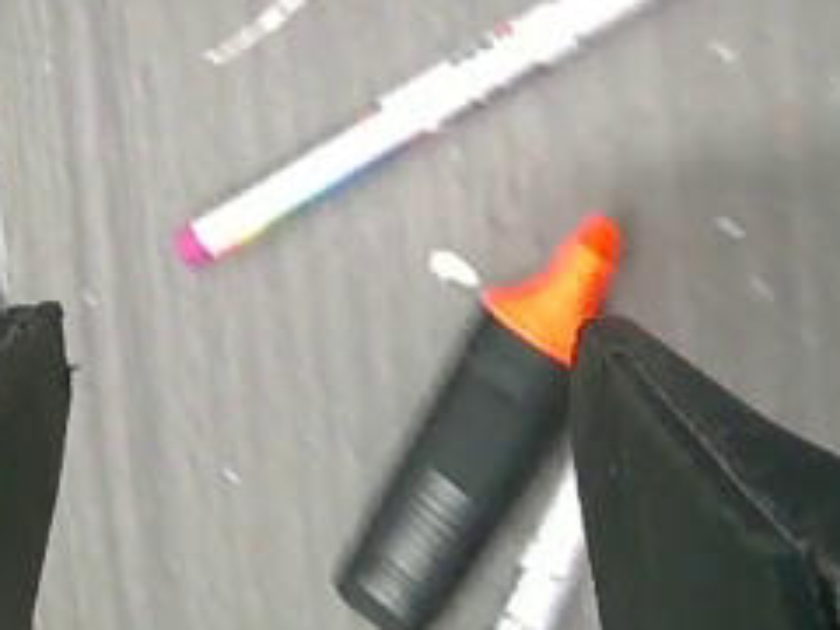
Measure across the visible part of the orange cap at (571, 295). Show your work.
Actual size ≈ 2.4 cm
Edge pixels: (514, 335), (615, 265)
Apparent size = √((615 - 514)² + (335 - 265)²) = 123 px
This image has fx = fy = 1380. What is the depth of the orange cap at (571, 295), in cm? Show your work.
Distance from the camera = focal length × actual size / apparent size = 1380 × 2.4 / 123 = 26.9 cm
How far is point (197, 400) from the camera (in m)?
0.316
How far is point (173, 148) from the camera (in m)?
0.315
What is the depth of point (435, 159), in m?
0.292
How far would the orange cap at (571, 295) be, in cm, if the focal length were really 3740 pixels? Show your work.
Distance from the camera = focal length × actual size / apparent size = 3740 × 2.4 / 123 = 73.0 cm
